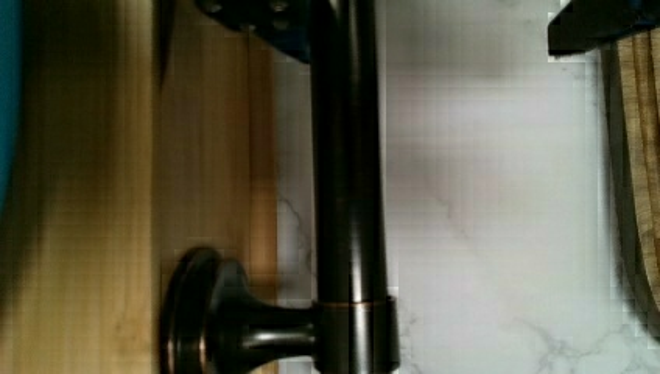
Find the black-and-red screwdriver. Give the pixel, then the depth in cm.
No black-and-red screwdriver in view.

Order pixel (302, 75) and pixel (3, 352) by distance to the camera: which is closest?
Pixel (3, 352).

What's the camera depth reading for pixel (142, 251)?
10.2 centimetres.

